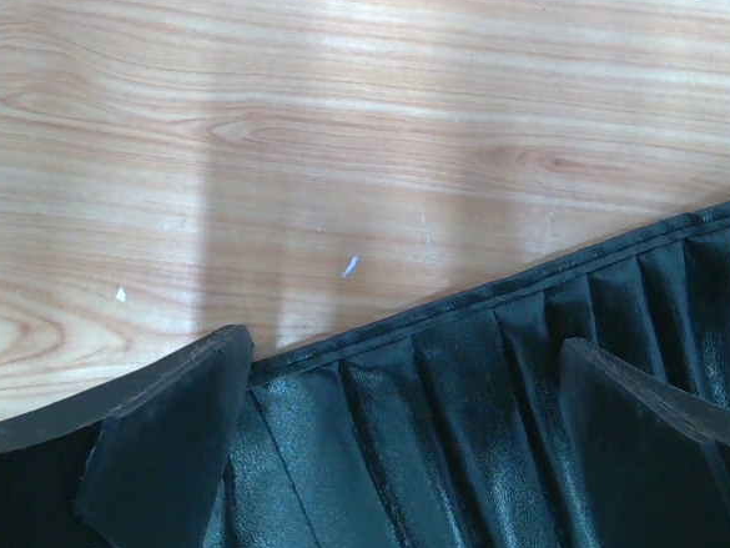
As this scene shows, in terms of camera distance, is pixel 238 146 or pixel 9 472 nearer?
pixel 9 472

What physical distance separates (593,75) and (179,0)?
0.111 meters

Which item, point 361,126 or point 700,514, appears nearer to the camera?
point 700,514

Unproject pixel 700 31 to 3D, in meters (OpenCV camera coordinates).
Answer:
(0.091, -0.066, 0.139)

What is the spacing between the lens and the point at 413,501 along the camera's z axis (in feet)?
0.502

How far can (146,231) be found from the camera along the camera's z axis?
15.2cm

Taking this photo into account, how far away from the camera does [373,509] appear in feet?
0.505

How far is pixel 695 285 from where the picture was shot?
0.144 m

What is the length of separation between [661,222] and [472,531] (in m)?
0.104

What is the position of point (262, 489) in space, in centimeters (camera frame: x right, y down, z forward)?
(-2.9, 6.2, 15.6)

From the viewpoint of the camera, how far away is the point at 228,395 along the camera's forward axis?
138mm

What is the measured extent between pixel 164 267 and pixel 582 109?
0.123 meters

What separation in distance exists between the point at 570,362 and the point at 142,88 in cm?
13.3

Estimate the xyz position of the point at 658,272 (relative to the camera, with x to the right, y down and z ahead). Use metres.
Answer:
(0.081, 0.000, 0.143)

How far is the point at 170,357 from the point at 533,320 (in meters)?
0.093

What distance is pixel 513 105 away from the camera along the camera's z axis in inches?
5.65

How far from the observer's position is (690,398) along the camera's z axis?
9.3 cm

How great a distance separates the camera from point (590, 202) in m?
0.146

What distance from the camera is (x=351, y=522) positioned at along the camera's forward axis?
0.155 meters

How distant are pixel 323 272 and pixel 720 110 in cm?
11.9

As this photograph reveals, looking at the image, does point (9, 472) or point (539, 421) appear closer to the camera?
point (9, 472)
